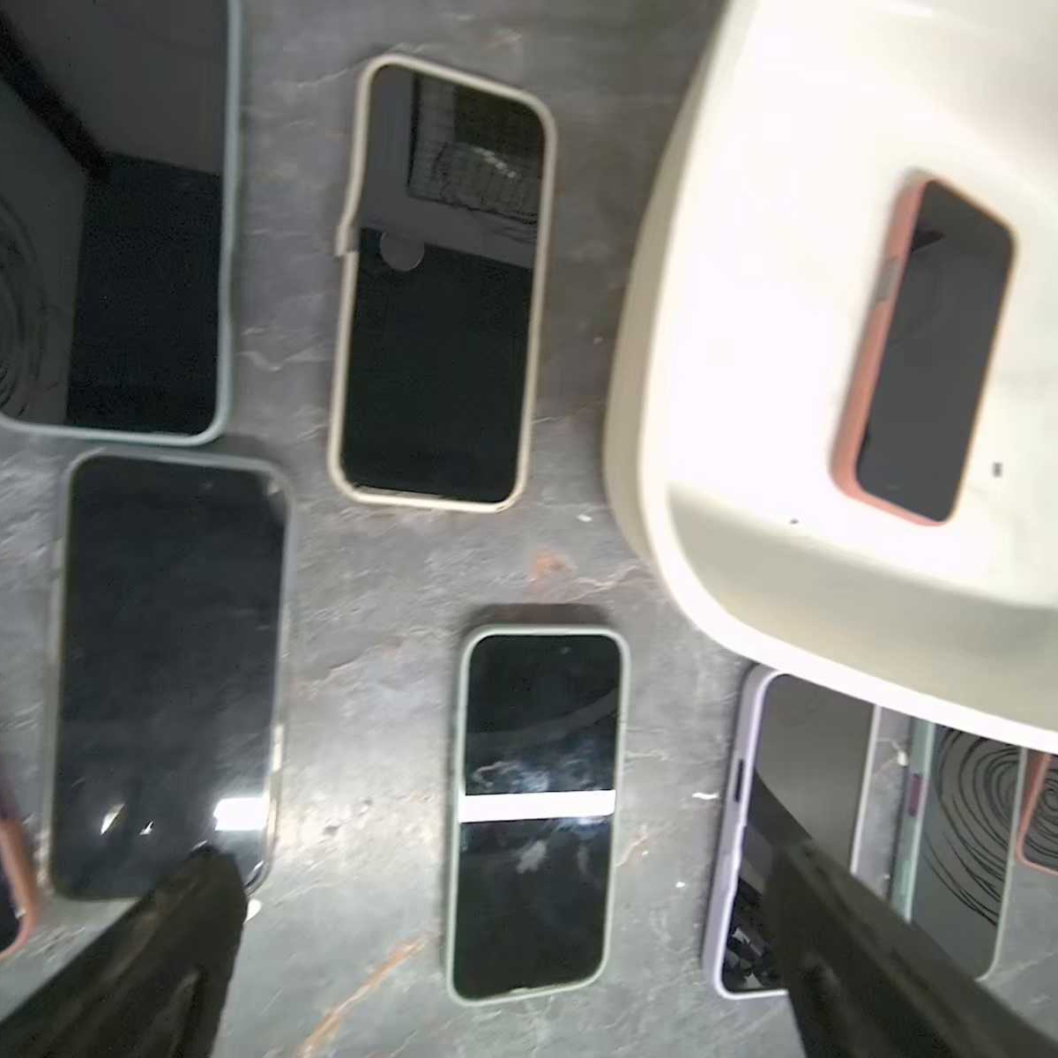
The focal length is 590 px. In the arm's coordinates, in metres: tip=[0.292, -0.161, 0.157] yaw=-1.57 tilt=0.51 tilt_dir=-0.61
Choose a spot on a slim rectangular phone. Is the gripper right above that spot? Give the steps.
Slim rectangular phone: at (176, 538)
Where the gripper would land: (391, 647)
Offset right in the picture: about -0.075 m
Offset up in the picture: about 0.043 m
Picture right, in the arm's axes = (cos(yaw), sin(yaw)) = (cos(-1.57), sin(-1.57)) = (0.001, -1.000)
Picture up, in the arm's axes = (-sin(yaw), cos(yaw)) = (1.000, 0.001)
Move = offset right * picture right + offset up * picture up = -0.075 * (0.001, -1.000) + 0.043 * (1.000, 0.001) = (0.043, 0.075) m
Goal = tip + move = (0.292, -0.161) + (0.043, 0.075) = (0.335, -0.086) m
Length of the move = sqrt(0.043^2 + 0.075^2) = 0.086 m
Lined up (within 0.02 m)? 0.086 >= 0.02, so no
